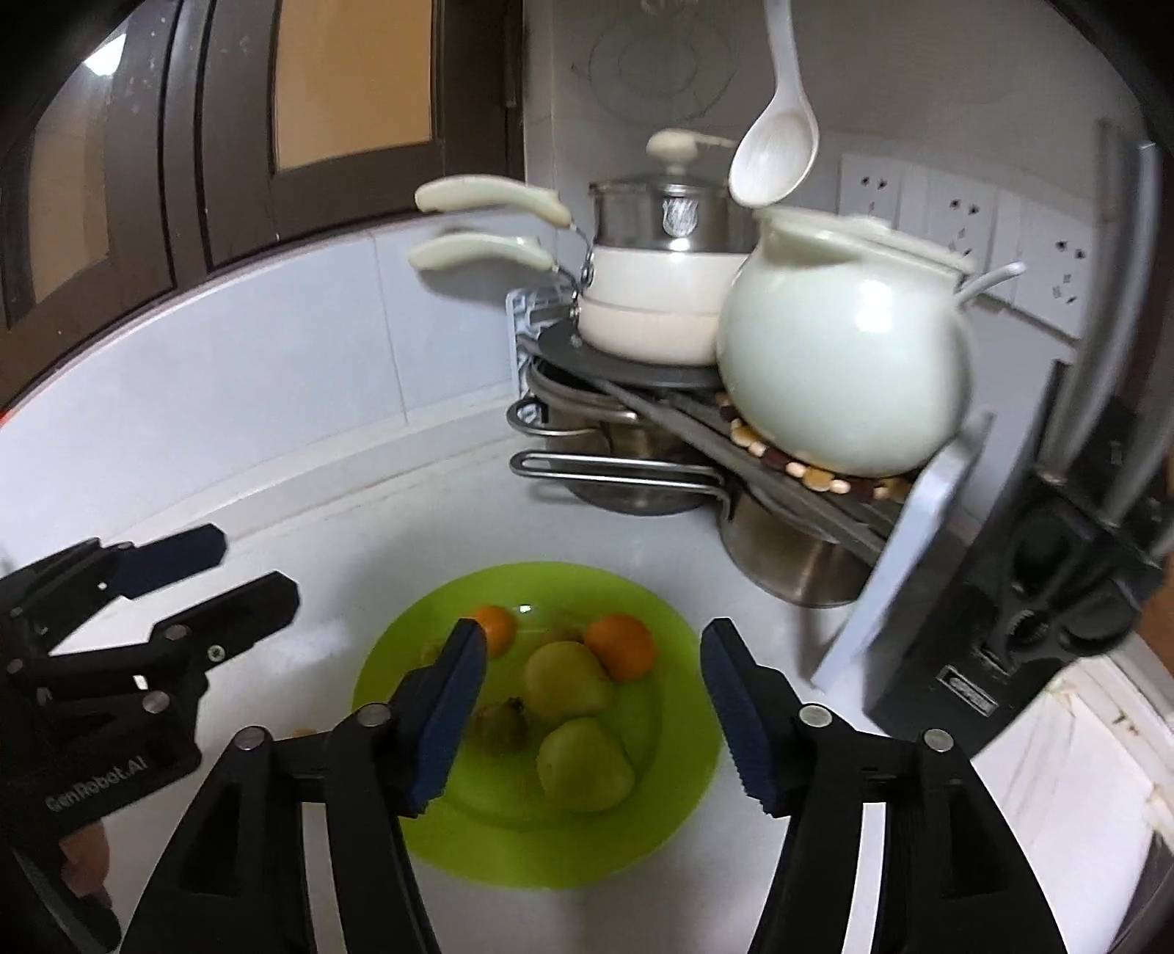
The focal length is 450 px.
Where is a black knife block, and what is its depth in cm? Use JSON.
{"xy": [947, 684], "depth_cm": 18.0}
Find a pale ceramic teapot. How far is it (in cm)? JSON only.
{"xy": [841, 332], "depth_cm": 16.5}
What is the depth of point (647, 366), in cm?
32.3
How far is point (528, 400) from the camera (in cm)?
37.6
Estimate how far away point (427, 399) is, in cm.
44.4
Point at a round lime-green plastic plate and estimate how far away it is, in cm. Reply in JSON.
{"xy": [491, 829], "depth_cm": 18.5}
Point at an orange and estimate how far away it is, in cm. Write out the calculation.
Location: (621, 641)
Edge pixels: (601, 617), (645, 673)
Span in the image = √((645 − 601)² + (673 − 617)²) = 71 px
Actual span ≈ 4.2 cm
Depth = focal length × actual span / span in the image = 450 × 4.2 / 71 = 26.6 cm
